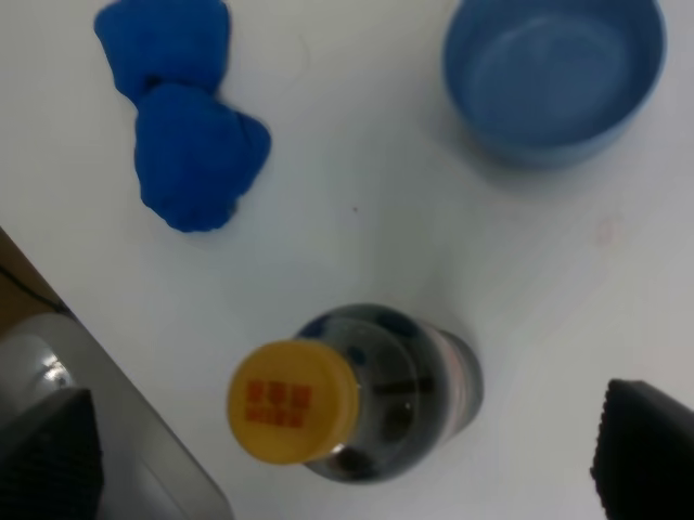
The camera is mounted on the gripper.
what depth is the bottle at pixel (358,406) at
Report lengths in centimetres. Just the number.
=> 17.4
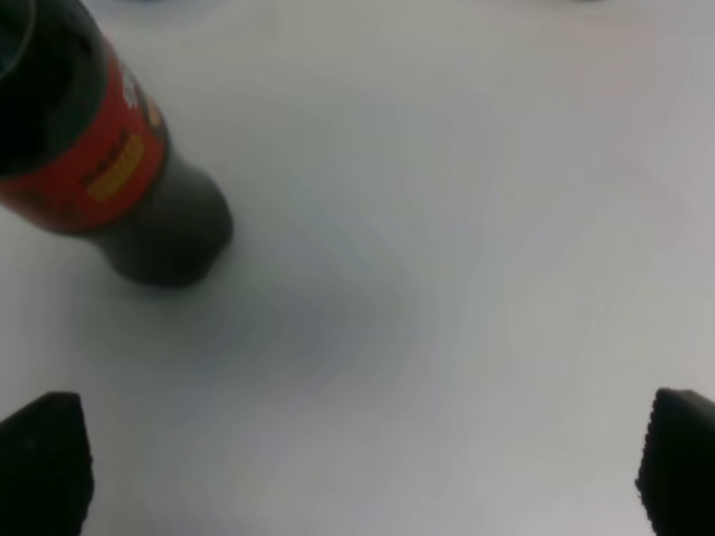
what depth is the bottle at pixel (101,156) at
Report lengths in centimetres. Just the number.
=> 19.1
